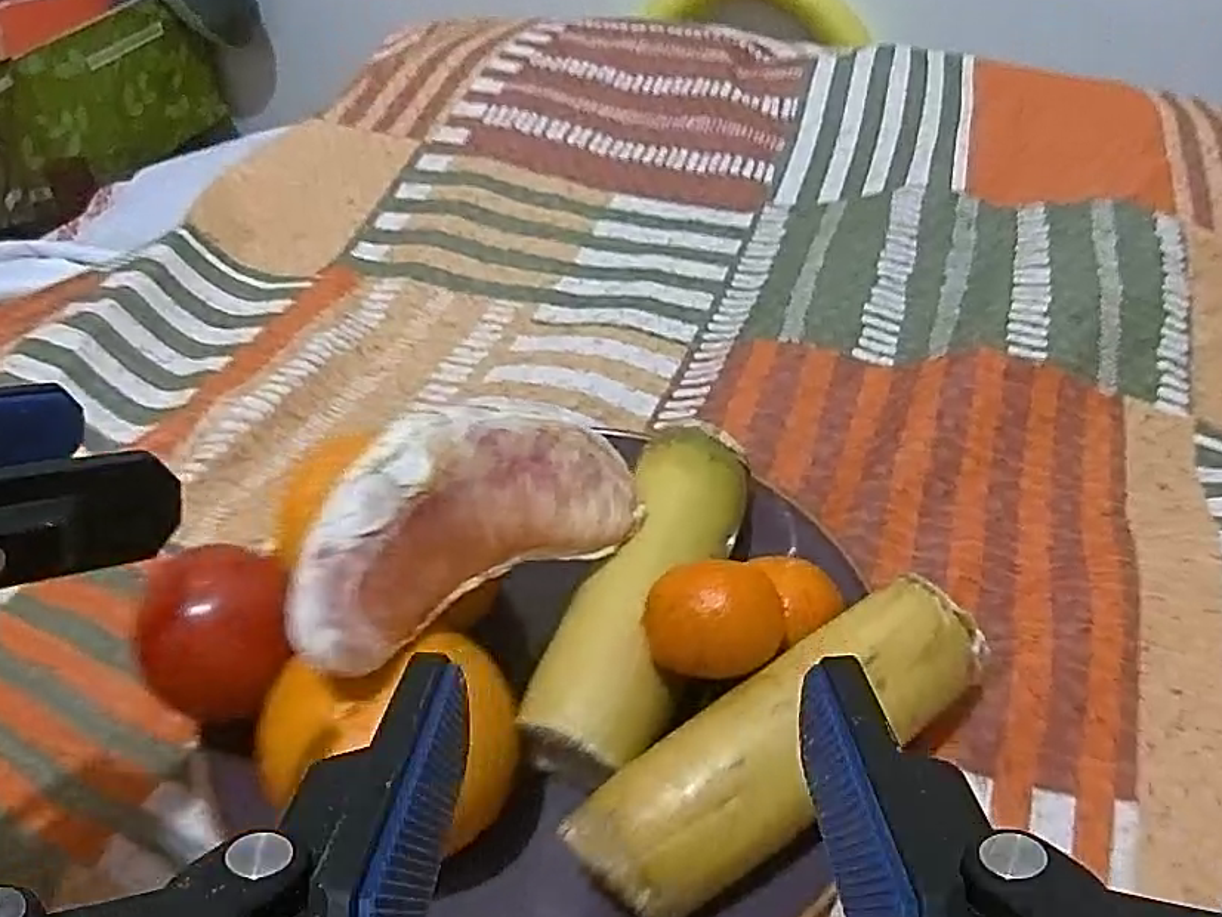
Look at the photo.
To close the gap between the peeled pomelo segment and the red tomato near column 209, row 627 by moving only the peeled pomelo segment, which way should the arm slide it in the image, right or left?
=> left
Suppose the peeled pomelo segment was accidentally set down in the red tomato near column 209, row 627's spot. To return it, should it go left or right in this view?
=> right
